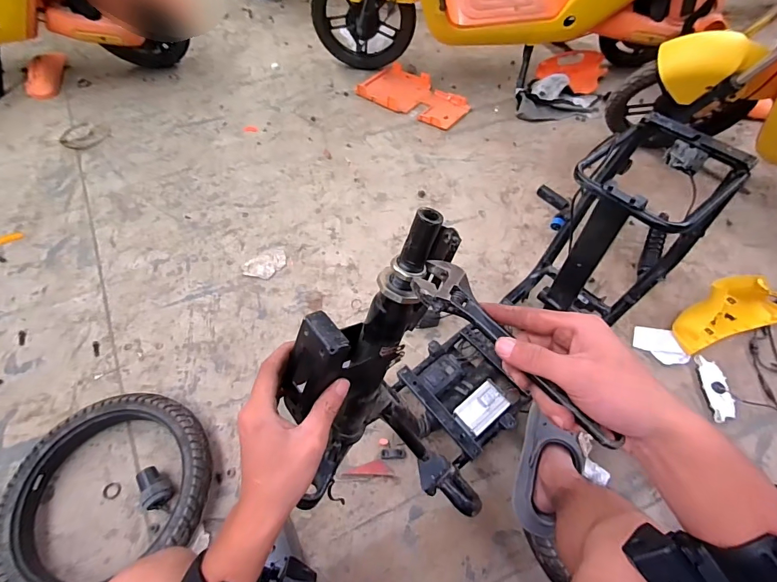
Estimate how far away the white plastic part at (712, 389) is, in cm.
91.0
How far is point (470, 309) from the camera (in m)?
0.301
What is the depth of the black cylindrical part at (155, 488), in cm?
76.0
